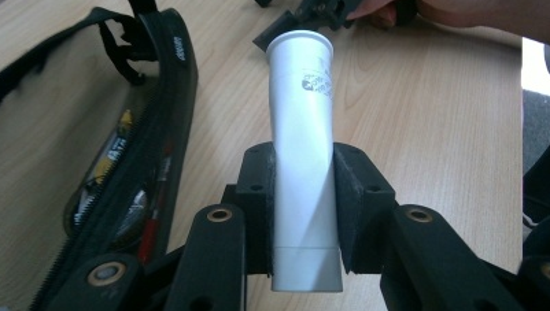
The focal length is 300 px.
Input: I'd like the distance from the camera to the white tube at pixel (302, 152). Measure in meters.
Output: Around 0.097 m
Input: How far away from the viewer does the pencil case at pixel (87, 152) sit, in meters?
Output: Around 0.206 m
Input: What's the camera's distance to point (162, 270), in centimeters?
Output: Around 6.6 cm
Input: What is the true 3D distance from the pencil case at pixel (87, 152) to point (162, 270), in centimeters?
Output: Around 17.8 cm
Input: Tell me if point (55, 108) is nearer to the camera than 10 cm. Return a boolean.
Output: False
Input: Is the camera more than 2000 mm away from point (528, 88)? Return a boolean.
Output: False
